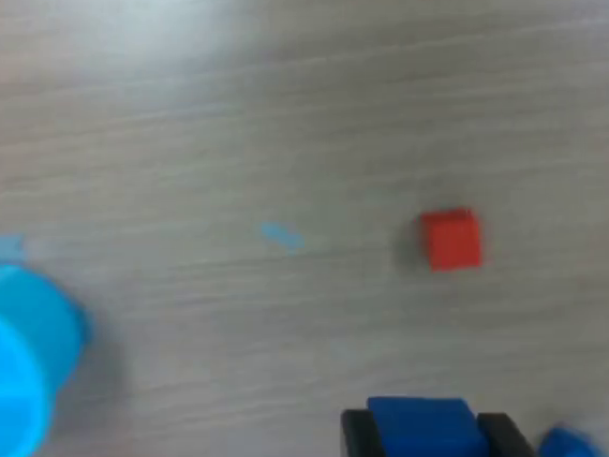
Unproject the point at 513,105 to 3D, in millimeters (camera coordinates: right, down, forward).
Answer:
(106, -62, 336)

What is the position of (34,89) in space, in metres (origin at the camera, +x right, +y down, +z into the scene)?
(-0.139, -0.072, 0.339)

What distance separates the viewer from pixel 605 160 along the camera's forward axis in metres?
0.344

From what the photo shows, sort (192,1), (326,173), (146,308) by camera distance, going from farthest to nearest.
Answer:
(146,308) → (326,173) → (192,1)

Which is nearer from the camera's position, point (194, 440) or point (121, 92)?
point (121, 92)

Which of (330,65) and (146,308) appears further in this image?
(146,308)

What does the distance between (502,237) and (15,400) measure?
28.9 cm

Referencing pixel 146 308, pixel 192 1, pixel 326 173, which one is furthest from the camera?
pixel 146 308

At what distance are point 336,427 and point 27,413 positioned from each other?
174 mm

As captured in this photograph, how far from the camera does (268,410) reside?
1.277ft

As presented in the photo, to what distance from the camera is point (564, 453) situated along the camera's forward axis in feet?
1.222

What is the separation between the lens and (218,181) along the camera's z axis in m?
0.351

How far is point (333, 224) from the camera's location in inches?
14.02

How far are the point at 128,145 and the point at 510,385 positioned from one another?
253 mm

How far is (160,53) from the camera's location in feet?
1.090

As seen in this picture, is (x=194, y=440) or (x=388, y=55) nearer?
(x=388, y=55)

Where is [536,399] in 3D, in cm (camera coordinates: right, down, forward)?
(13.3, 9.8, 38.4)

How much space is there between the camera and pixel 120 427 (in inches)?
15.53

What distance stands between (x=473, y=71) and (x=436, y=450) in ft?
0.759

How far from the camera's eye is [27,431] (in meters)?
0.314

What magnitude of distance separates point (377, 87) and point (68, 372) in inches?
8.50

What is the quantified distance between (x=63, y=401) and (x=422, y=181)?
245 mm

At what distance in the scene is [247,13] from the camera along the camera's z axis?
0.326 metres
